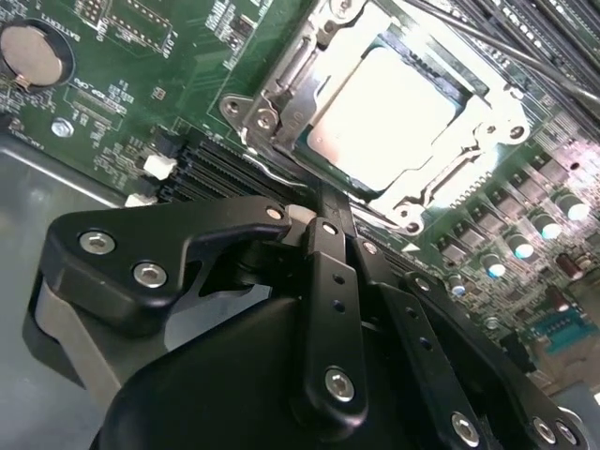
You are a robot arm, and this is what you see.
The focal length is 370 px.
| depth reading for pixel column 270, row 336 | 0.076 m. |
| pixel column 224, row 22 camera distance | 0.127 m. |
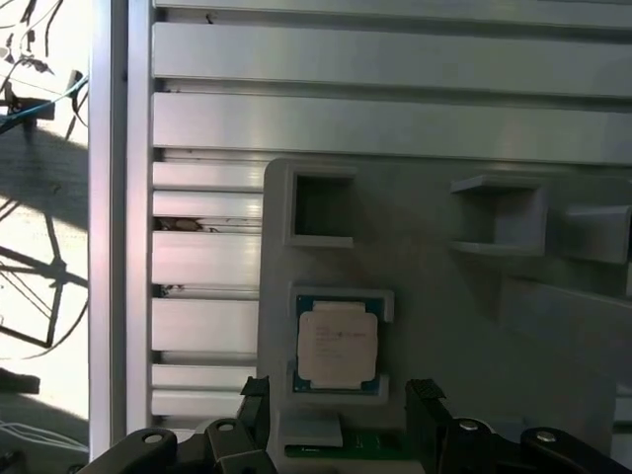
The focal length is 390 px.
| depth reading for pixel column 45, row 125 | 1.006 m. |
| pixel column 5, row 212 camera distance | 1.016 m. |
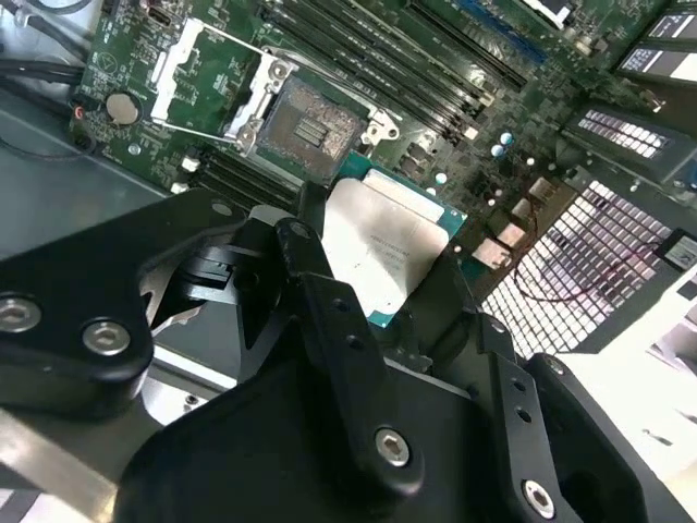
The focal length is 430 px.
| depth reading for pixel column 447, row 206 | 0.139 m. |
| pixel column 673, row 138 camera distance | 0.201 m. |
